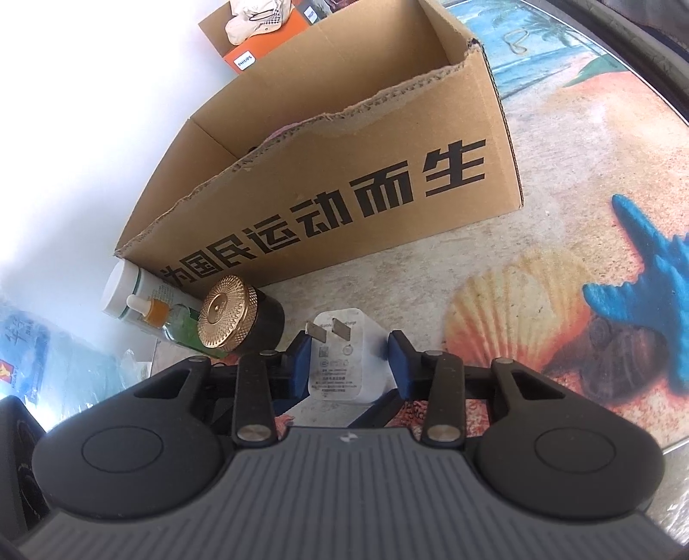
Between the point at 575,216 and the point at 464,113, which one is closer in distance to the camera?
the point at 464,113

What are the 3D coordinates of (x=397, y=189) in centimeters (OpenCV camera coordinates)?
(2.6, -3.9, 16.4)

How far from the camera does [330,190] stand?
166 mm

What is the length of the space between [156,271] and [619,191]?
354 mm

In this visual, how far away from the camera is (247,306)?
20.8cm

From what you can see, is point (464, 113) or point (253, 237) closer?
point (464, 113)

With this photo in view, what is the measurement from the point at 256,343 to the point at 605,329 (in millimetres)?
214

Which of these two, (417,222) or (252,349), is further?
(252,349)

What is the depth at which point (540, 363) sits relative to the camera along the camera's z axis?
13.2 cm

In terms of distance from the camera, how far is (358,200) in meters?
0.172

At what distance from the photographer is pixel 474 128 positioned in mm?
126

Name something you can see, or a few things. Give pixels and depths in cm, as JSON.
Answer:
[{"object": "box", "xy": [344, 172], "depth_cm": 15.4}, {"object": "charger", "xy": [339, 362], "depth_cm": 12.7}]

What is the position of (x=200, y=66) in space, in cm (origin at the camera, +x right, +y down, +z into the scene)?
(-64.6, -86.1, 110.3)

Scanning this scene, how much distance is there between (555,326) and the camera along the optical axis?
136 millimetres

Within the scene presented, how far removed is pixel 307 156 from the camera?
5.71 inches

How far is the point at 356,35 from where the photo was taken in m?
0.262

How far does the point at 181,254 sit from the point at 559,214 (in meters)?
0.262

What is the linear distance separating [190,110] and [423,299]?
125.4 centimetres
